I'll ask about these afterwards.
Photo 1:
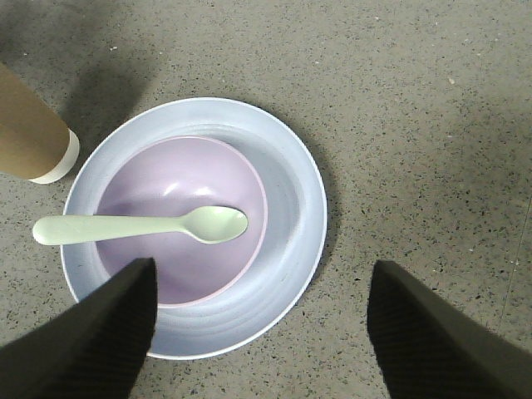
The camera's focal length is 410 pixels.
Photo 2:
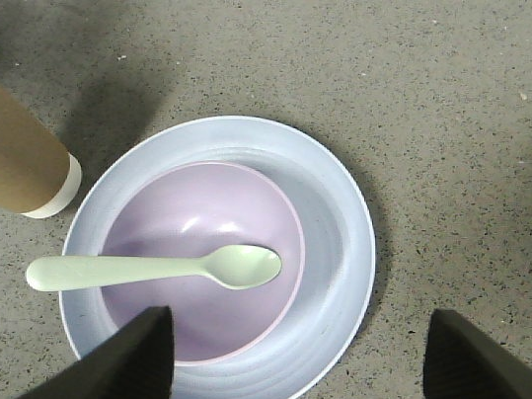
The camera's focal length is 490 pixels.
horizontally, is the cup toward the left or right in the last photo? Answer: left
